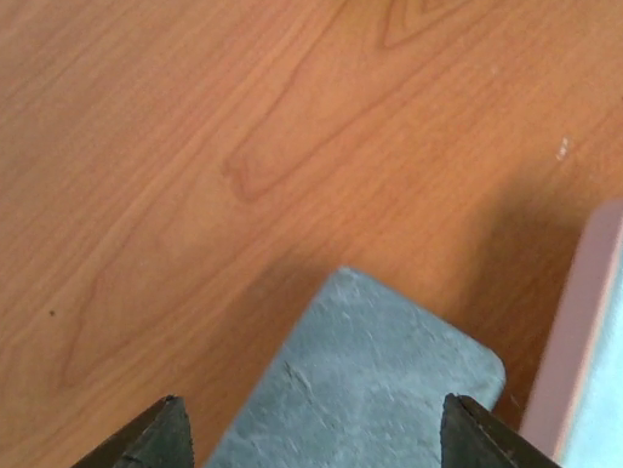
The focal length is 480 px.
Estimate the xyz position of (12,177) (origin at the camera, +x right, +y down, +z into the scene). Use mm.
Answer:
(-138, -26, 217)

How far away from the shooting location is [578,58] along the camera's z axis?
0.672ft

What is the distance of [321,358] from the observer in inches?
5.96

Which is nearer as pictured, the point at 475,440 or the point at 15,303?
the point at 475,440

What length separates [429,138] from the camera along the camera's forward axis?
0.202 metres

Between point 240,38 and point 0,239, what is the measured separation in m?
0.142

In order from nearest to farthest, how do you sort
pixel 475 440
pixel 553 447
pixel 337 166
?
pixel 475 440 < pixel 553 447 < pixel 337 166

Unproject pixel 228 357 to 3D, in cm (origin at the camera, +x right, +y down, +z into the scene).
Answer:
(-3.3, 4.9, 18.8)

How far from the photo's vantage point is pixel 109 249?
20.4cm

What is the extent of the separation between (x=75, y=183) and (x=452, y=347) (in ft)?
0.571

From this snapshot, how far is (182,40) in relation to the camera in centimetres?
22.6

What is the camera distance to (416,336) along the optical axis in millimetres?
151

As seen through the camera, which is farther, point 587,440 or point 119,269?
point 119,269

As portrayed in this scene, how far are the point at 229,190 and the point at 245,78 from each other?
0.177ft

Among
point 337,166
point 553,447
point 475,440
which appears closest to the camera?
point 475,440

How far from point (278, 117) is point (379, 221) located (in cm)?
6.5

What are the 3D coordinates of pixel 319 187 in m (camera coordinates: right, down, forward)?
(0.003, -0.020, 0.202)

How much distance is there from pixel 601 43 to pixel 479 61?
5.2 cm

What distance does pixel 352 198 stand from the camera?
19.9cm

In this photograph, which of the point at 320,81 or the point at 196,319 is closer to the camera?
the point at 196,319

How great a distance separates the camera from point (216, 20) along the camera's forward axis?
22.7 cm

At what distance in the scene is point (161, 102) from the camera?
219 millimetres

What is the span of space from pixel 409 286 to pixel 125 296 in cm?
11.8
